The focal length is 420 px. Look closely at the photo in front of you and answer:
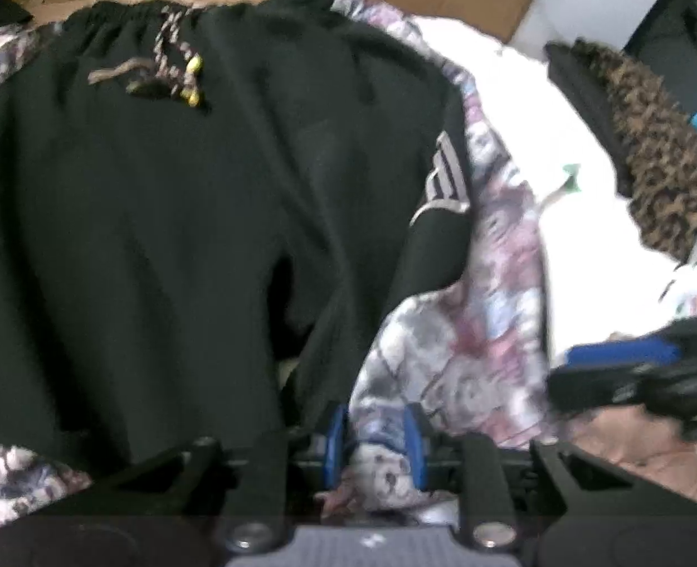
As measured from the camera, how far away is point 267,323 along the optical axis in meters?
0.19

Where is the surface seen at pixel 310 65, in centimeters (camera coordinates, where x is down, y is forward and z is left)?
(-17.9, 29.9, 3.4)

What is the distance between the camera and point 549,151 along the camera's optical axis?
0.35 m

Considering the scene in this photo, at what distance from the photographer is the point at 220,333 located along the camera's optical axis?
0.19 m

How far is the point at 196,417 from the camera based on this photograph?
0.16m

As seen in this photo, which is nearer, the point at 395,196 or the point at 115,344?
the point at 115,344

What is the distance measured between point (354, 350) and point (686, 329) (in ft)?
0.54

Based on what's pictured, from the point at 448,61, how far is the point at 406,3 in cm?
24.7

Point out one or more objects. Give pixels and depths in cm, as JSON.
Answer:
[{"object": "patterned garment", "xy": [488, 279], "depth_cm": 22.0}, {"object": "shorts", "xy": [114, 211], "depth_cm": 21.5}]

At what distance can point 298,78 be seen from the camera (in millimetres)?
286

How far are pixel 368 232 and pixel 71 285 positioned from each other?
17.2 cm

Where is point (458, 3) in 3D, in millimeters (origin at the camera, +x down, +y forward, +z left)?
(-394, 456, -143)

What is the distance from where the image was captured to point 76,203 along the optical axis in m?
0.21

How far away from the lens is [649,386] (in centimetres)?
11.1

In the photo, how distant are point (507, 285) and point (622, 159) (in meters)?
0.28

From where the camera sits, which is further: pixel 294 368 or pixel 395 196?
pixel 395 196

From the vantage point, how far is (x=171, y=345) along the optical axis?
18.1 centimetres

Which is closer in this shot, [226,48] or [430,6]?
[226,48]
